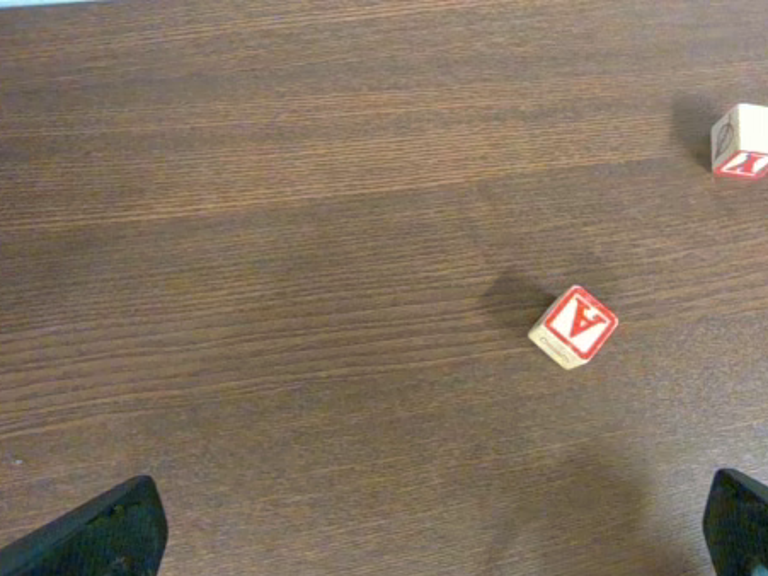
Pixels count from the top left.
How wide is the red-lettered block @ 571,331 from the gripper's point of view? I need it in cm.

about 3.2 cm

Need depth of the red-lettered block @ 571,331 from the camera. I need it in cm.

about 27.9 cm

